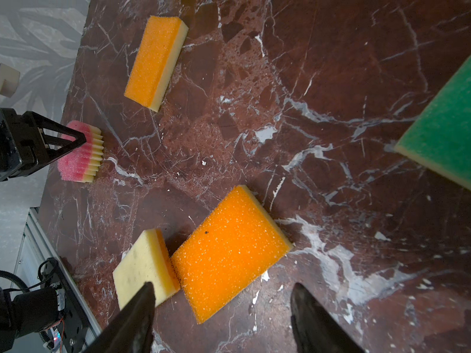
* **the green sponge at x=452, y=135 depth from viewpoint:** 11.3 centimeters
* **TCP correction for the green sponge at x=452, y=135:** right by 13.1 centimeters, up by 5.8 centimeters
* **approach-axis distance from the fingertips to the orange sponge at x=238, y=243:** 7.3 centimeters
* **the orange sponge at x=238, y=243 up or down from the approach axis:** down
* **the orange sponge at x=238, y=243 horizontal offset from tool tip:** right by 1.4 centimeters
